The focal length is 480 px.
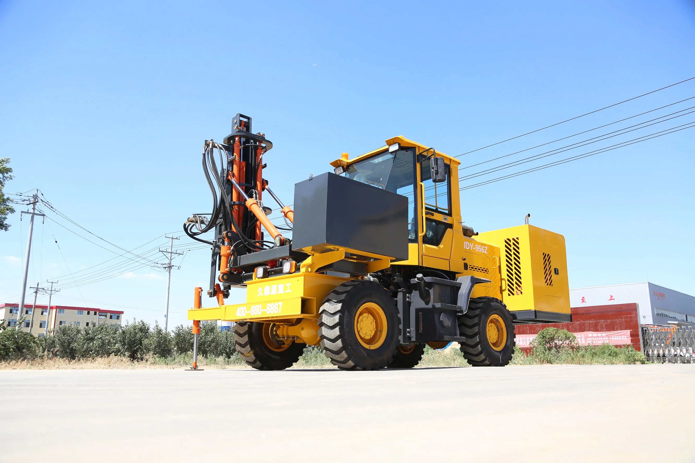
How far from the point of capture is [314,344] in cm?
658

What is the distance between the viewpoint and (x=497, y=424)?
4.87ft

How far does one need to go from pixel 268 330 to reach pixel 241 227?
1.79m

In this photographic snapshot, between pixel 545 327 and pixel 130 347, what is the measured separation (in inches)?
640

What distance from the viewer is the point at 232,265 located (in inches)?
295

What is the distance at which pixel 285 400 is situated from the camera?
2.13m

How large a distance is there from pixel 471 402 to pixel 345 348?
12.1 ft

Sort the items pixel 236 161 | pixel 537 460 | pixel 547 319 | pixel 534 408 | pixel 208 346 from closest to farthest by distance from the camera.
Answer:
1. pixel 537 460
2. pixel 534 408
3. pixel 236 161
4. pixel 547 319
5. pixel 208 346

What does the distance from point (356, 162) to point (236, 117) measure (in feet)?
7.32

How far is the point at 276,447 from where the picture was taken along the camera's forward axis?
1.13 metres

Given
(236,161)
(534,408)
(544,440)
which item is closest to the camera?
(544,440)

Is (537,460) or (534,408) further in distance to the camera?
(534,408)

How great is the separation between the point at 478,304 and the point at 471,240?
49.1 inches

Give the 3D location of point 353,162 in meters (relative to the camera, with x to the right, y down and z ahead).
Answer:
(0.11, -1.21, 8.45)

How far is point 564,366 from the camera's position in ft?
24.4

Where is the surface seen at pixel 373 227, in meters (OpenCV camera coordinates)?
(0.33, -0.05, 6.13)

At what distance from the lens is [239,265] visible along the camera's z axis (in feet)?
24.2

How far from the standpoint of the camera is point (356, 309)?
232 inches

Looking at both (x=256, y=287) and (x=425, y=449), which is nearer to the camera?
(x=425, y=449)

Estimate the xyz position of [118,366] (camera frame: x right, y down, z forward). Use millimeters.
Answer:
(-4676, 2762, 9766)

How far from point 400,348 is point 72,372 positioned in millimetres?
5734

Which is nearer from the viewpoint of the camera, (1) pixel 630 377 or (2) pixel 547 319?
(1) pixel 630 377

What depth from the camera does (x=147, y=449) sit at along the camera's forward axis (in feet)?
3.51
